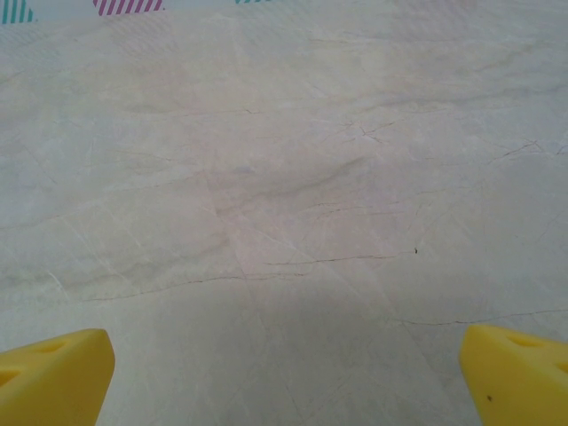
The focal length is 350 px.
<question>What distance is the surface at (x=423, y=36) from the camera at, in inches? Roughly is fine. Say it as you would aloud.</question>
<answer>Twelve inches</answer>
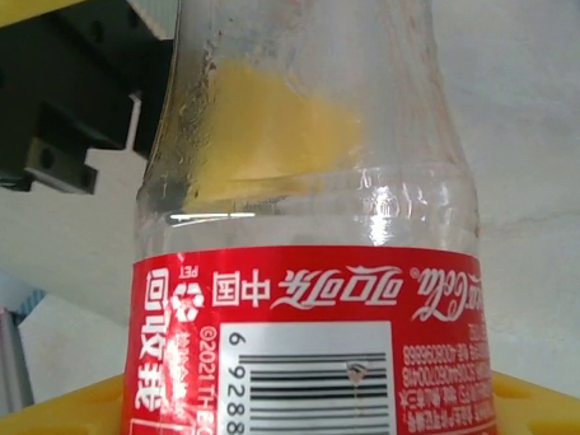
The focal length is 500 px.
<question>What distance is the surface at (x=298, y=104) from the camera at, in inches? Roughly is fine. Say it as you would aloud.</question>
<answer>Three inches</answer>
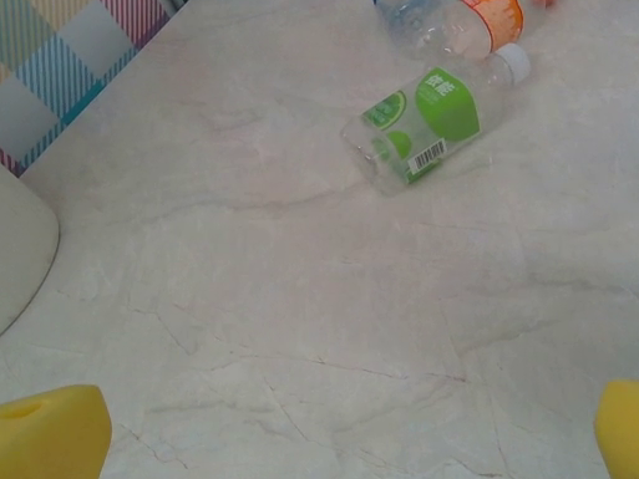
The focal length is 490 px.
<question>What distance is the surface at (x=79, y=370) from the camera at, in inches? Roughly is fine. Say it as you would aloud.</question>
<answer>Seventeen inches</answer>
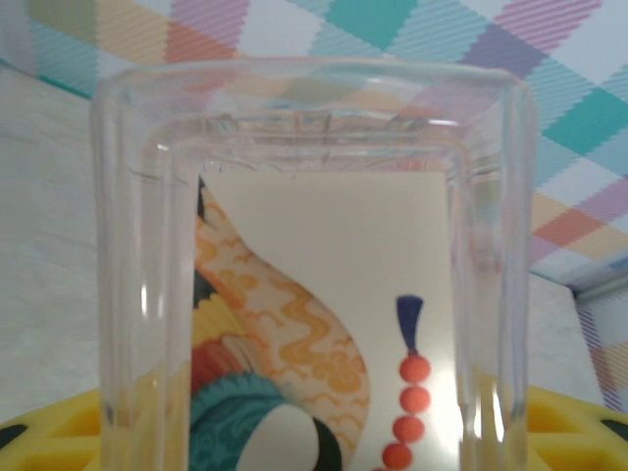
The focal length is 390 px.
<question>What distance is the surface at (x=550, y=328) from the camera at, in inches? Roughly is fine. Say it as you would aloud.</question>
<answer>Twenty-nine inches</answer>
